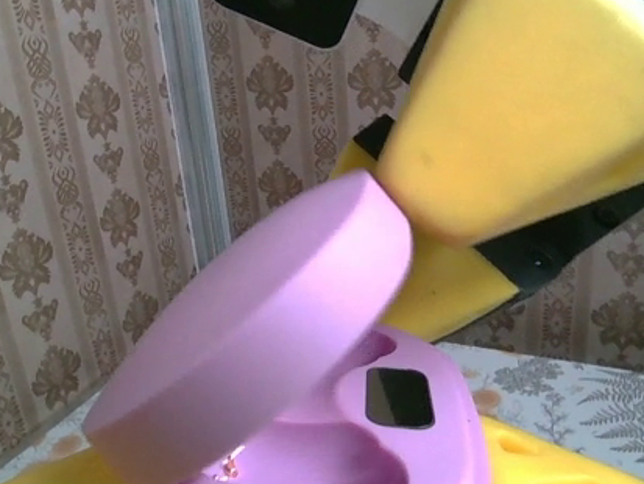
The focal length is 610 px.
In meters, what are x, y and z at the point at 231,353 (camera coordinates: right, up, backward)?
(-0.008, -0.009, -0.051)

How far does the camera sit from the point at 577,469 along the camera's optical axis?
75 mm

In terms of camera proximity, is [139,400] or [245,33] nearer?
[139,400]

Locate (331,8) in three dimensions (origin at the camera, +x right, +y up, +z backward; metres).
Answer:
(0.002, 0.062, -0.159)

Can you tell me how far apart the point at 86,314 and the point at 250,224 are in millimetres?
260

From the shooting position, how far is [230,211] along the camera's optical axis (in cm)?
86.6

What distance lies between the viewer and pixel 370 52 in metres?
0.694

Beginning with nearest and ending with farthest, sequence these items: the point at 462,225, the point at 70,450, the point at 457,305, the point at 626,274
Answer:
the point at 462,225
the point at 457,305
the point at 70,450
the point at 626,274

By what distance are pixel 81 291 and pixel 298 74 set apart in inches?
14.33

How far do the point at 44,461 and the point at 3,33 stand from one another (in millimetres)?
411

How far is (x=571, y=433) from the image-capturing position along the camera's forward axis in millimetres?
552

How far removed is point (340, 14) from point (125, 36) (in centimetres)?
62.9

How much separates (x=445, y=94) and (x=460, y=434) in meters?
0.041

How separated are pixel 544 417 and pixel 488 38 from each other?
1.865 ft

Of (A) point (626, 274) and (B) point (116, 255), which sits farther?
(B) point (116, 255)

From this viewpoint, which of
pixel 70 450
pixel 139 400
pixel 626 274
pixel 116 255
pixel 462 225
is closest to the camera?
pixel 139 400

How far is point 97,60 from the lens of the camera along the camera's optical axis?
67.8 centimetres

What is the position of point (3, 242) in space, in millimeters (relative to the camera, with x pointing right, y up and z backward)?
(-316, -1, -590)

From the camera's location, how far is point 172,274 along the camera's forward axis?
32.90 inches

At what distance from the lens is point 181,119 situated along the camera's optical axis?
2.650ft

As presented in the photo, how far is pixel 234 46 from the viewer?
2.505 feet

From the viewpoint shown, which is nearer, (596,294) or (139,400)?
(139,400)

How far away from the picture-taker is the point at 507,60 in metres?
0.073
